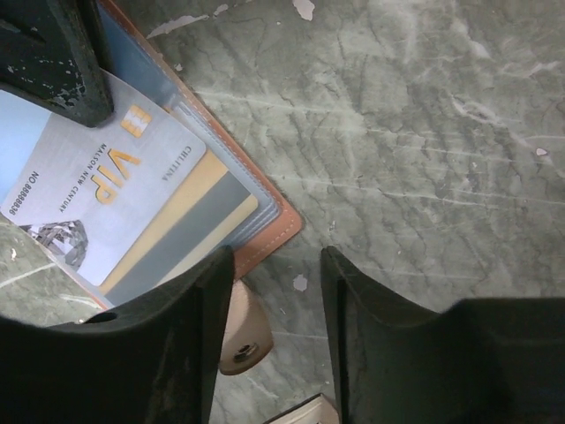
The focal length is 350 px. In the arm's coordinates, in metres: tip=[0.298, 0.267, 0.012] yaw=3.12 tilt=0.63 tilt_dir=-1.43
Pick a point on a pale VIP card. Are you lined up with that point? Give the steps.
Pale VIP card: pixel (93, 185)
Spot straight below the gripper: (282, 247)
Error right in the image ≈ -0.078 m
Error up in the image ≈ 0.027 m
Image right, in the arm's axes = (cos(yaw), sin(yaw)) = (cos(3.12), sin(3.12)) = (-1.000, 0.022)
Image up, in the arm's axes = (-sin(yaw), cos(yaw)) = (-0.022, -1.000)
Move = error right × image right + error up × image up = -0.078 × (-1.000, 0.022) + 0.027 × (-0.022, -1.000) = (0.077, -0.029) m
New position = tip + move = (0.298, 0.267) + (0.077, -0.029) = (0.375, 0.238) m
Distance to move = √(0.077² + (-0.029)²) = 0.082 m
Lined up (within 0.02 m)? 0.082 ≥ 0.02, so no
